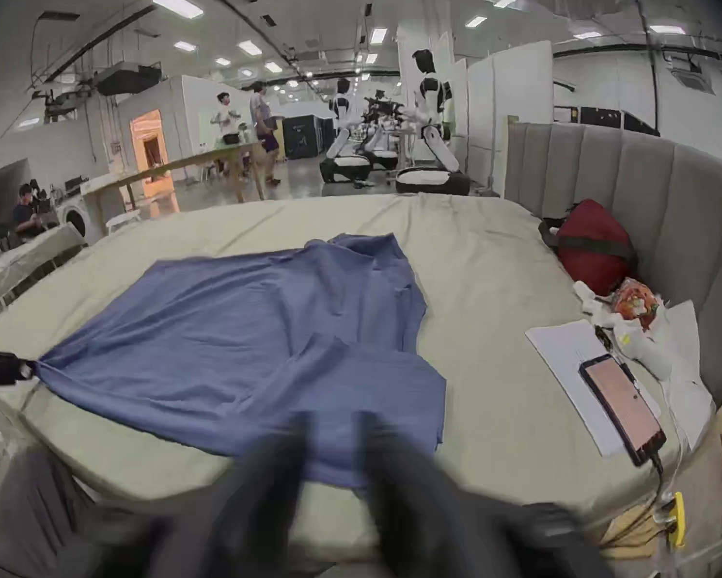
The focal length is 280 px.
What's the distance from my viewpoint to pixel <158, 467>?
18 centimetres

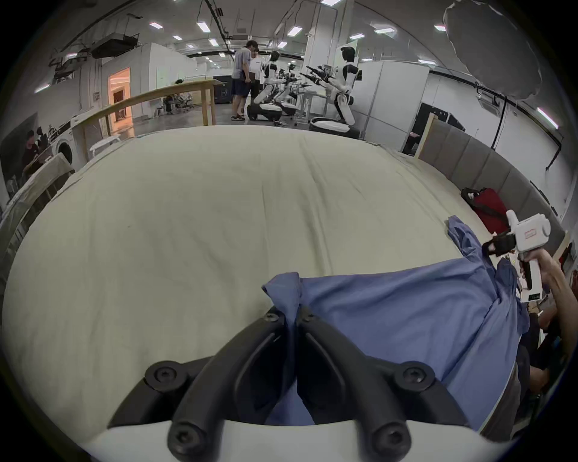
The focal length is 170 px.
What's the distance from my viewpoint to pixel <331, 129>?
198 centimetres

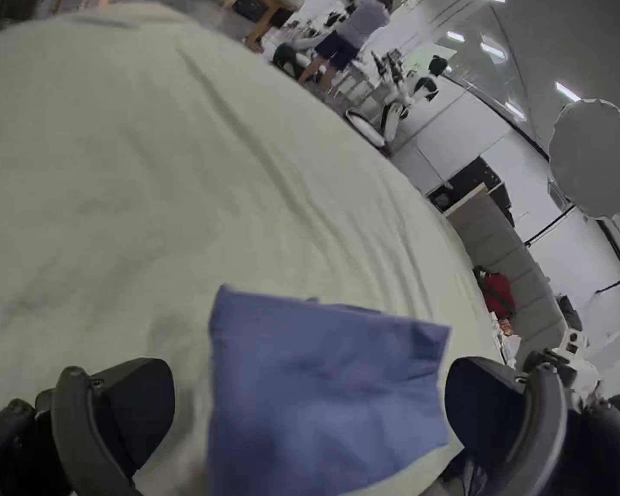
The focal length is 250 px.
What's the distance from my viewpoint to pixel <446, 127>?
283 centimetres

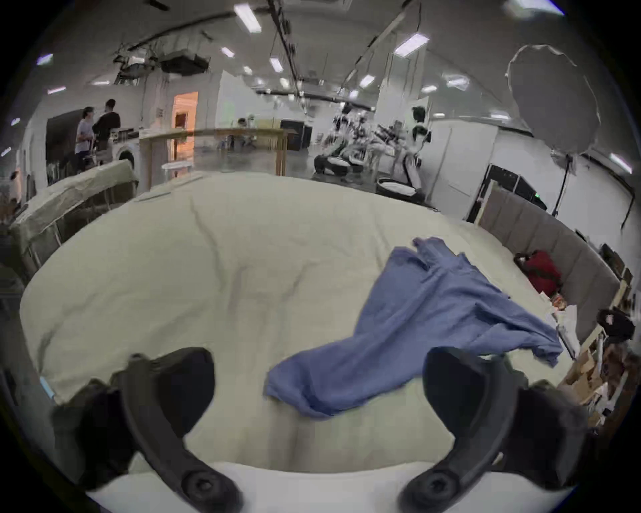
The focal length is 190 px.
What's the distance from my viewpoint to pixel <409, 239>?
54 centimetres

